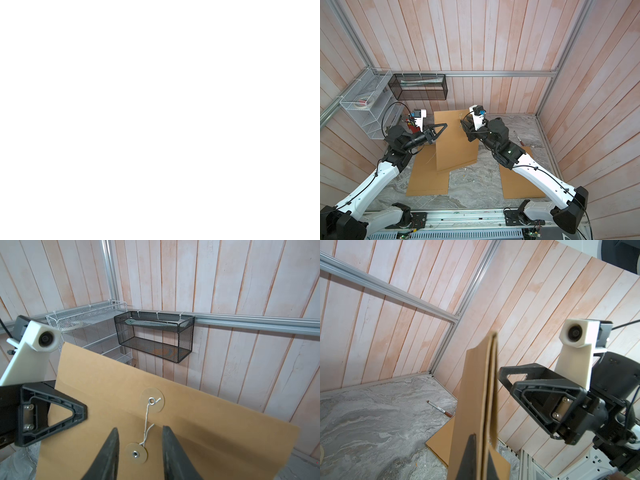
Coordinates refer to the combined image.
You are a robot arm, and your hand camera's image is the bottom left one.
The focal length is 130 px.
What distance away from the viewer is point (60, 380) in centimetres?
14.0

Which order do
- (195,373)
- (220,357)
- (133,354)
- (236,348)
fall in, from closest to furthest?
(236,348), (220,357), (195,373), (133,354)

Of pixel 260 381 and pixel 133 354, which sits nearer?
pixel 260 381

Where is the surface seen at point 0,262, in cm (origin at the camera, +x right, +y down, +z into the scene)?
(-52.7, -30.2, 37.1)

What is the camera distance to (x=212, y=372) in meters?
0.603

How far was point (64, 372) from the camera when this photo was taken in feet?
0.456

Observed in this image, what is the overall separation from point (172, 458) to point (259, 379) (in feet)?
1.837

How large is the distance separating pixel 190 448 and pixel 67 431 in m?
0.134

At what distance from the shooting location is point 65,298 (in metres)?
0.542

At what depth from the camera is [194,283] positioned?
0.506 m

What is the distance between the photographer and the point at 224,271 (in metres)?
0.451

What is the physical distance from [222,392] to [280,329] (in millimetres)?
294

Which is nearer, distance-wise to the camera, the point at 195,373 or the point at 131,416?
the point at 131,416

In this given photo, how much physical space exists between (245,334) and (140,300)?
1.528 feet

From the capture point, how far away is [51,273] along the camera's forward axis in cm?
48.7

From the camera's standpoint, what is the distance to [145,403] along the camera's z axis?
12.9cm

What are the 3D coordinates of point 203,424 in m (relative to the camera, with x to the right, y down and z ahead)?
(0.036, 0.052, 0.122)
